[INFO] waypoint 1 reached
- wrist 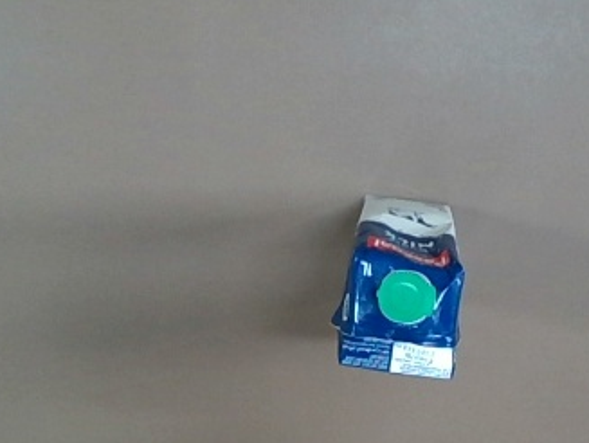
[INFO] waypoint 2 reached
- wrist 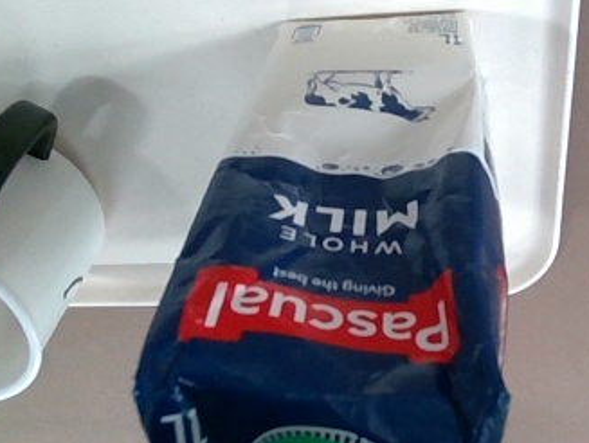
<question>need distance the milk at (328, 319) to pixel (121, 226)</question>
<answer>roughly 0.239 m</answer>
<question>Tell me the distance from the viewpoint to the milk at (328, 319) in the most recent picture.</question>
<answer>roughly 0.138 m</answer>
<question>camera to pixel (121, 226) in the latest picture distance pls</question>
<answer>roughly 0.359 m</answer>
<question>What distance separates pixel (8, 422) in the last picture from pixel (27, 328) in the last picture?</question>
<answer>roughly 0.237 m</answer>
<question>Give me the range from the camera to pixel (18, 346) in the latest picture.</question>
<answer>roughly 0.312 m</answer>
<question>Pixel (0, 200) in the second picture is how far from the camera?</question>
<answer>roughly 0.289 m</answer>
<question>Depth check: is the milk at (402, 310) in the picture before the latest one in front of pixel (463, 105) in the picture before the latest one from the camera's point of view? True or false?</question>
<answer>true</answer>
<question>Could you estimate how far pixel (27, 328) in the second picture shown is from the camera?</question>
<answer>roughly 0.286 m</answer>
